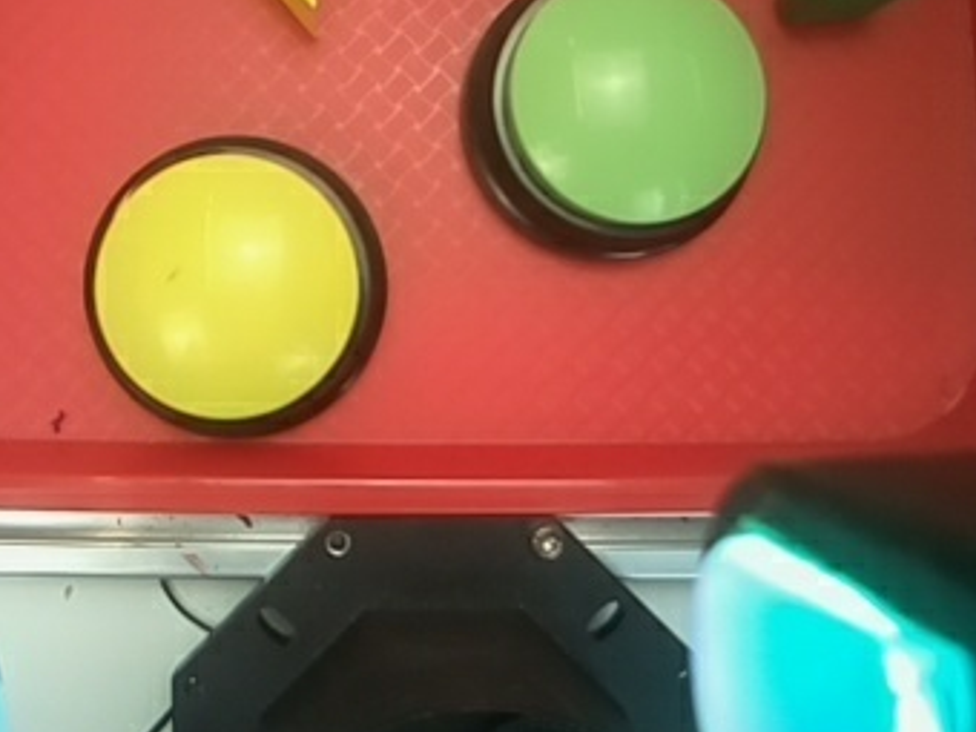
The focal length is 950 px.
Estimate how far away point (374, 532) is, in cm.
26.2
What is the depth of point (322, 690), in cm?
23.1
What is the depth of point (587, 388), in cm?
28.2
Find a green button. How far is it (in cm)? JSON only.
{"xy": [630, 93], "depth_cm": 25.0}
